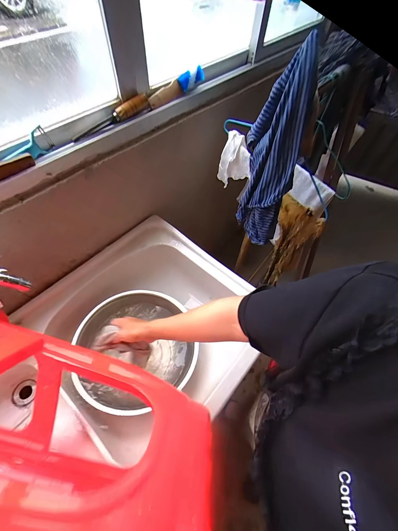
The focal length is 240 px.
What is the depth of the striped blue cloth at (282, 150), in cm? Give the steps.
Opposite edges: (313, 29), (252, 244)
Actual span parallel to the image plane ~ 49.1 cm
Span in the image = sqrt((313 - 252)**2 + (244 - 29)**2) = 223 px
Depth = focal length * actual span / span in the image = 240 * 49.1 / 223 = 52.8 cm
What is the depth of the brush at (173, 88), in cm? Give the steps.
Opposite edges: (149, 106), (203, 70)
Actual span parallel to the image plane ~ 19.1 cm
Span in the image = sqrt((203 - 149)**2 + (106 - 70)**2) = 65 px
Depth = focal length * actual span / span in the image = 240 * 19.1 / 65 = 70.5 cm
